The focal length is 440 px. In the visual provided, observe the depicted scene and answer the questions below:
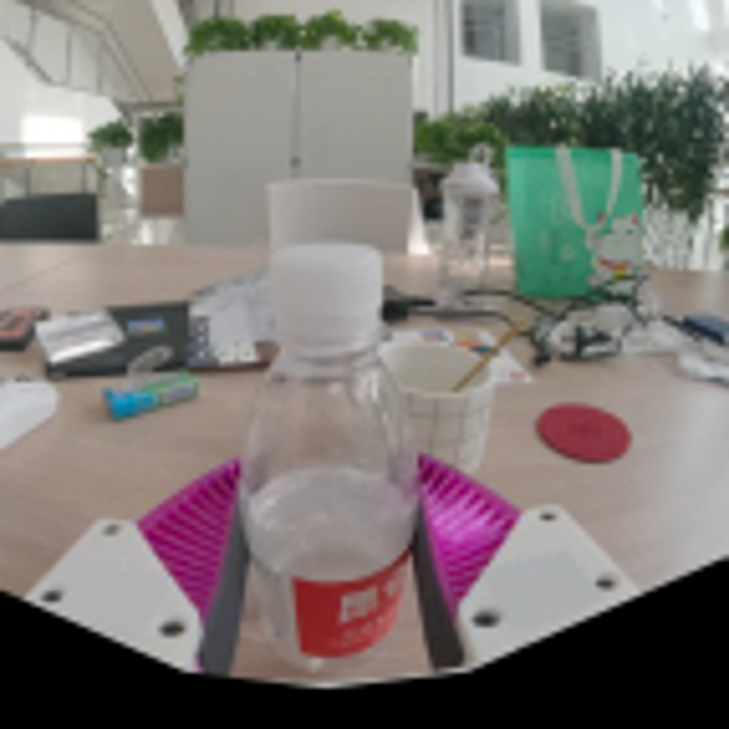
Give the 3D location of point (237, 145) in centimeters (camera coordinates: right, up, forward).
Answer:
(-81.7, 139.3, 253.5)

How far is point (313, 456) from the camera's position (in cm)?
10.3

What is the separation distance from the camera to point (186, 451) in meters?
0.305

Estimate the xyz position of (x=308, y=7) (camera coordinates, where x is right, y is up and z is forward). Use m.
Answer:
(-0.792, 5.524, 5.290)

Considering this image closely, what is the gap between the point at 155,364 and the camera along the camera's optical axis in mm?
411

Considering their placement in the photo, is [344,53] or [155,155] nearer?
[344,53]

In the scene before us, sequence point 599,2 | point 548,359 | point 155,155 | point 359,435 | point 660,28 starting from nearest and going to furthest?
1. point 359,435
2. point 548,359
3. point 155,155
4. point 660,28
5. point 599,2

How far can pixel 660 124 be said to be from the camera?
214.5cm

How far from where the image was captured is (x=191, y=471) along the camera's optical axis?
0.284m

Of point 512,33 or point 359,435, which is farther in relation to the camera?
point 512,33

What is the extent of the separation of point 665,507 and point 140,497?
356 millimetres

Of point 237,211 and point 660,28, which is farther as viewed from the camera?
point 660,28

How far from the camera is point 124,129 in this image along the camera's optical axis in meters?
2.475

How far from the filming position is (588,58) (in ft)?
16.218

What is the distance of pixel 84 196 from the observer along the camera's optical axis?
1.229 meters

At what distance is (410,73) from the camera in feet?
7.877

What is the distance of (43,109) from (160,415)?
4582 mm

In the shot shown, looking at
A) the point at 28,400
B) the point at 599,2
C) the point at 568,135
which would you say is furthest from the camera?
the point at 599,2

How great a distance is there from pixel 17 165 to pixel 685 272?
4605mm

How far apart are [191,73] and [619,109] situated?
3.091 metres

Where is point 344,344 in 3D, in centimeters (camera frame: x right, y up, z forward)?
(-0.5, 0.4, 10.1)

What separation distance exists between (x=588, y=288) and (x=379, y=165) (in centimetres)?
230.2

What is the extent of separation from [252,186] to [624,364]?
8.777 ft
